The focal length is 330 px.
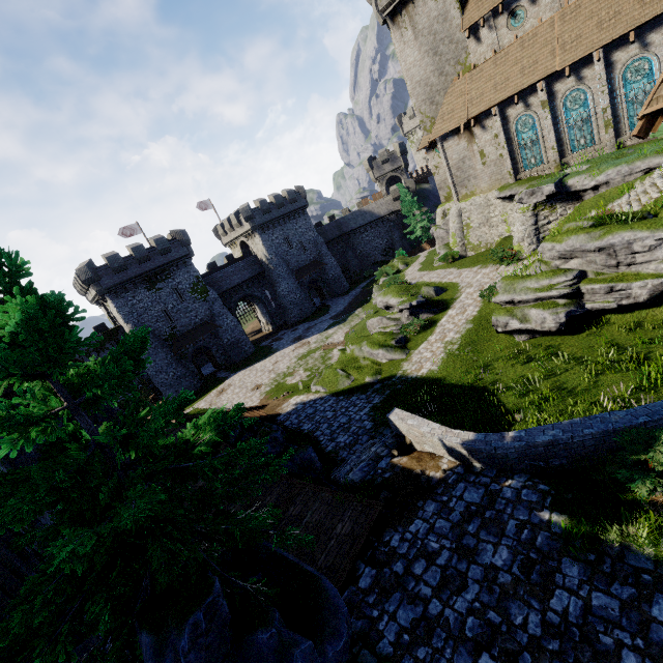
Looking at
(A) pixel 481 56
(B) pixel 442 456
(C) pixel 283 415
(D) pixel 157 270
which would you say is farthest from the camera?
(D) pixel 157 270

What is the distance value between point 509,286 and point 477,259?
12.3 m

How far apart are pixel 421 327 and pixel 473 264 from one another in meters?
9.32

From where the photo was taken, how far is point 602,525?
596 cm

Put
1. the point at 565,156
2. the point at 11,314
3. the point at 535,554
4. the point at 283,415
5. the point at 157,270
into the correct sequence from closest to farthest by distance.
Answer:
the point at 11,314 < the point at 535,554 < the point at 283,415 < the point at 565,156 < the point at 157,270

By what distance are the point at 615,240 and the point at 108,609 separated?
17537mm

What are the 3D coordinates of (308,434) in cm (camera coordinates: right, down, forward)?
(-114, 506, 1627)

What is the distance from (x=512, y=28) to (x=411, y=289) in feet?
65.9

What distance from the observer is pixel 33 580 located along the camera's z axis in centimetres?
458

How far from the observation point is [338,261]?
57.1 metres

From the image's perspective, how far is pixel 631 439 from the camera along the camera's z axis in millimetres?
6258

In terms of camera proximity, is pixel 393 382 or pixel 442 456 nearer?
pixel 442 456

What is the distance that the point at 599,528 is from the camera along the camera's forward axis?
5.94 m

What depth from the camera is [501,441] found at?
7.75m

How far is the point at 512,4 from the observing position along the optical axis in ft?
76.3

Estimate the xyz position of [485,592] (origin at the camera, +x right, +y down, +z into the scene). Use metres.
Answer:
(2.71, 4.60, 5.85)

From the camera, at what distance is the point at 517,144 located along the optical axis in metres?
24.5

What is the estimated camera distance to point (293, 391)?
2562cm

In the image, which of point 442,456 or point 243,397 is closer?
point 442,456

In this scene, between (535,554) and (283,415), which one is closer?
(535,554)

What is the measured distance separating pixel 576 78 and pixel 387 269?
2270 centimetres

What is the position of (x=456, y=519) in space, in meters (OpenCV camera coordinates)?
(2.71, 4.09, 7.20)

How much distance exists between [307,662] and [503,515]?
4794mm
